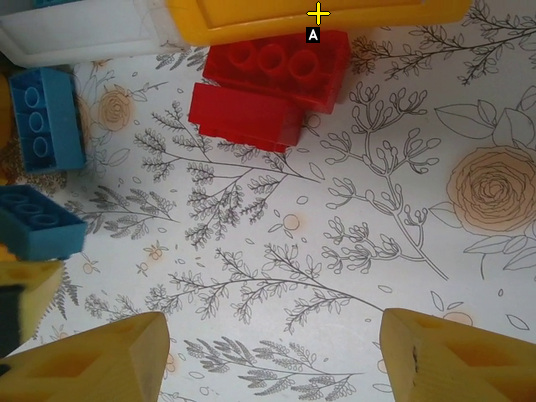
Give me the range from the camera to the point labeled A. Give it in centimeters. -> around 13.1 cm
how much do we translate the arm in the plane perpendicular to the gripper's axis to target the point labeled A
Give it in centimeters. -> 1.9 cm to the right, 8.5 cm up
